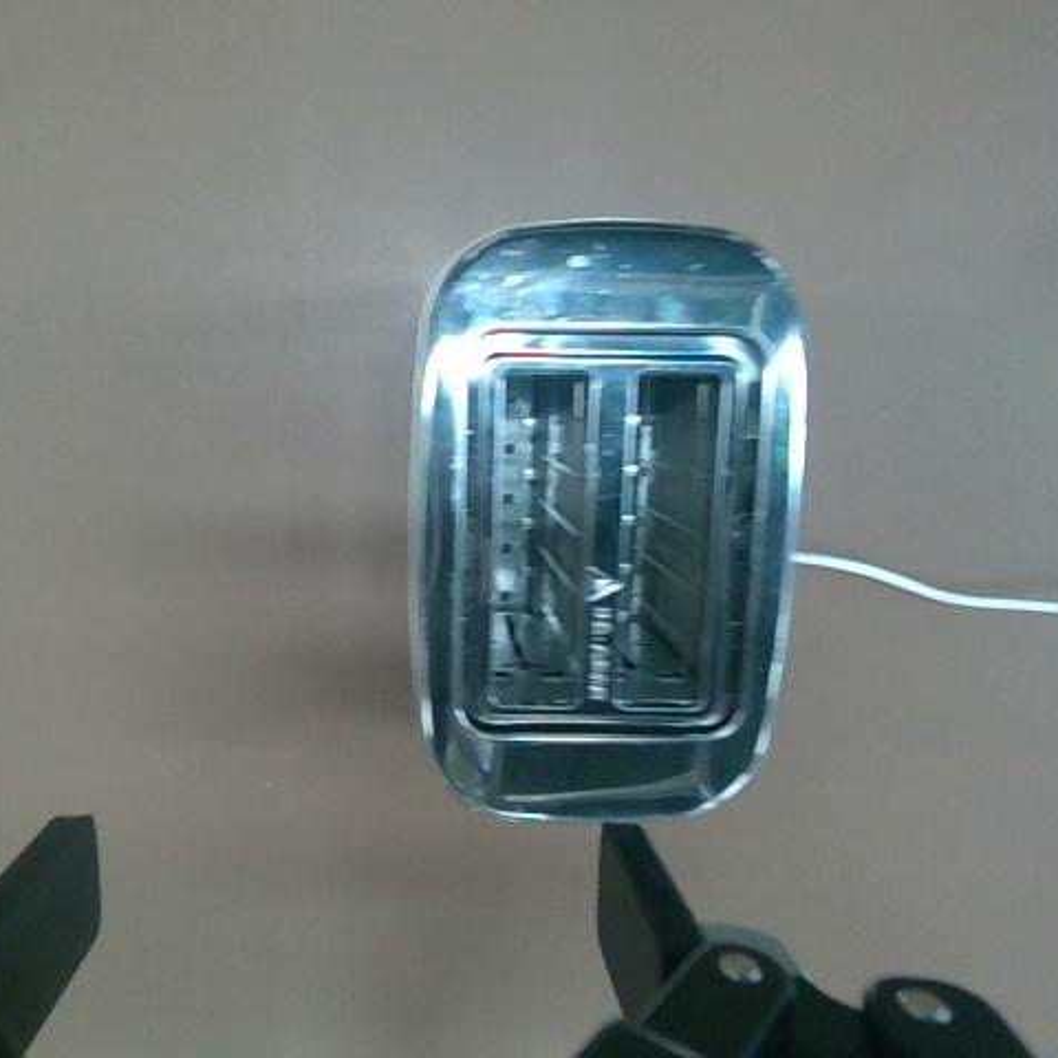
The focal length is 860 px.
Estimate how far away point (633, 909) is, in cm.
12.5
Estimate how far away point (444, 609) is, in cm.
35.0
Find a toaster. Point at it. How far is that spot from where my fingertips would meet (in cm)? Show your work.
Where the fingertips would meet: pixel (357, 843), depth: about 16.4 cm
Toaster: pixel (609, 574), depth: about 34.7 cm
Ahead = object depth - fingertip depth = 34.7 - 16.4 = 18.3 cm
Right of the fingertips: about 9.0 cm
Down from the fingertips: about -4.3 cm
Distance = sqrt(ahead^2 + right^2 + down^2) = sqrt(18.3^2 + 9.0^2 + (-4.3)^2) = 20.8 cm
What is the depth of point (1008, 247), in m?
0.496
